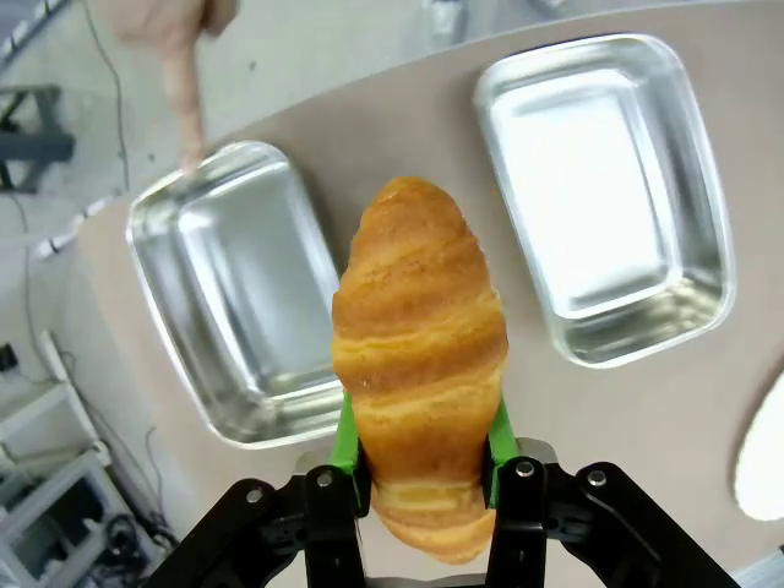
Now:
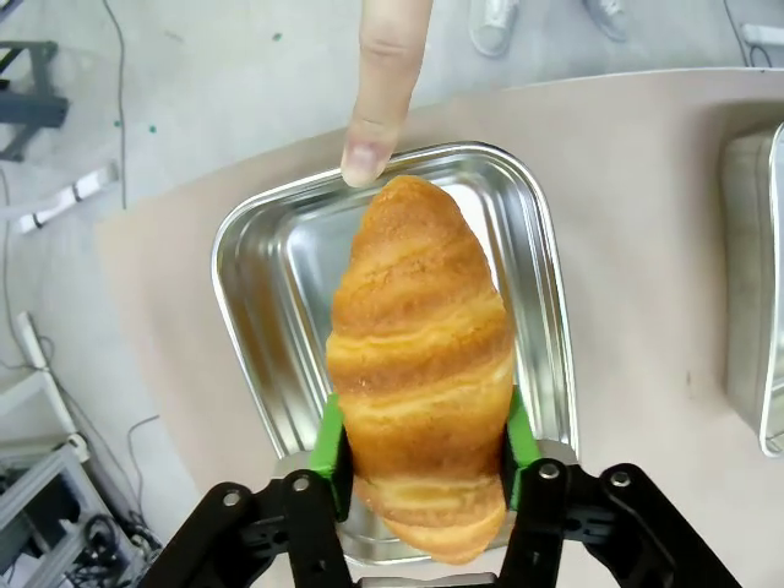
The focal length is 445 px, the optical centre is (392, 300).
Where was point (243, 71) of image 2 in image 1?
[225, 100]
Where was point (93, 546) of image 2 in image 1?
[116, 544]
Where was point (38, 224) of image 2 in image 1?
[55, 249]
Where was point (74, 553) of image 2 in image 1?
[97, 550]
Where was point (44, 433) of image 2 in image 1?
[67, 440]
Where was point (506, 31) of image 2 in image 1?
[457, 37]
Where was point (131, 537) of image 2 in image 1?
[153, 536]
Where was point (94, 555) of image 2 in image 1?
[117, 552]
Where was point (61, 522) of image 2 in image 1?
[85, 521]
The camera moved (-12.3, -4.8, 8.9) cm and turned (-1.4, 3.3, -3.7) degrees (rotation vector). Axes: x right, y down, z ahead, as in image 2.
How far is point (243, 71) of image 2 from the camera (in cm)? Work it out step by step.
Match in image 1: (225, 100)
Lens distortion: too large to triangulate
Depth by eye ≈ 100.6 cm
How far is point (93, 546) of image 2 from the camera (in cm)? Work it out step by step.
Match in image 1: (116, 544)
Lens distortion: too large to triangulate
Depth by eye ≈ 117.6 cm
